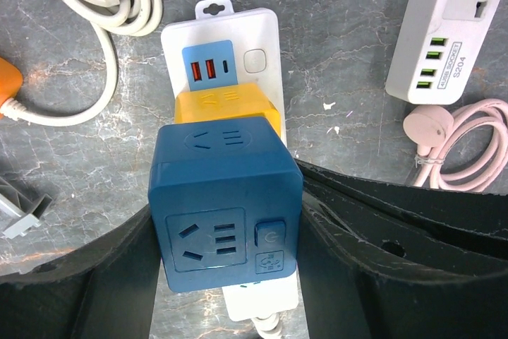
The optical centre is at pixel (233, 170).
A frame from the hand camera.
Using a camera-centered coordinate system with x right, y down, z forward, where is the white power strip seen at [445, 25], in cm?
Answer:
[15.1, -10.3, 21.5]
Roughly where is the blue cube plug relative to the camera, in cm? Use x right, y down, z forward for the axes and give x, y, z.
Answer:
[-0.3, 0.8, 11.3]
